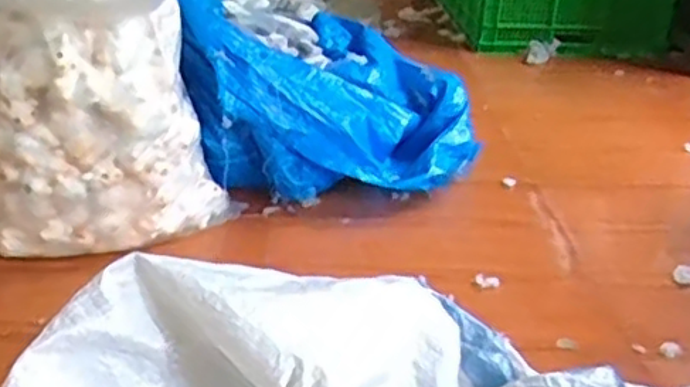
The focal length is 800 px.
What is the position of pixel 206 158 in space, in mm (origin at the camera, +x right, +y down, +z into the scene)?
(-281, -72, 1598)

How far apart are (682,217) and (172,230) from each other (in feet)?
3.549

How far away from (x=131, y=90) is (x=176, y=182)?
20.2cm

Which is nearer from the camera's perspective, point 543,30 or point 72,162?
point 72,162

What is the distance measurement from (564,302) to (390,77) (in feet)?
2.615

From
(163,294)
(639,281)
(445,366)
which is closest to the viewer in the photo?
(163,294)

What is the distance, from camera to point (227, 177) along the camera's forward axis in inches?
62.78

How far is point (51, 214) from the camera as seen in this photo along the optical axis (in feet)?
4.358

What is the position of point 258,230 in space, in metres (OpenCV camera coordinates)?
(-0.166, 0.071, 1.528)

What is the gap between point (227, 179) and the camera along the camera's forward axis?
1.597 m

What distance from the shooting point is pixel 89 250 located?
54.53 inches

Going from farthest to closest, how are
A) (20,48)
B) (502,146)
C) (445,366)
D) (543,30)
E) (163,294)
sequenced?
(543,30) > (502,146) > (20,48) > (445,366) > (163,294)

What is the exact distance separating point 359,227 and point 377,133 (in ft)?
0.741

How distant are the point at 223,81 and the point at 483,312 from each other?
64.3 cm

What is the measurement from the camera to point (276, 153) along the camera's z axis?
1.563 m

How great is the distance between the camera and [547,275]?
1477 mm

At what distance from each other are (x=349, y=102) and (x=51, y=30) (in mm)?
667

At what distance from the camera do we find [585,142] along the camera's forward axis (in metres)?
1.959

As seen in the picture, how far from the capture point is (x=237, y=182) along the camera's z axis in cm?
159.1

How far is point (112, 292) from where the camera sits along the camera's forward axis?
807 millimetres

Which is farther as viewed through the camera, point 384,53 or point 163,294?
point 384,53

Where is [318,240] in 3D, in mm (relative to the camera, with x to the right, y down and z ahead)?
(-52, 90, 1538)

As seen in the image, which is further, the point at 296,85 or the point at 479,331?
the point at 296,85
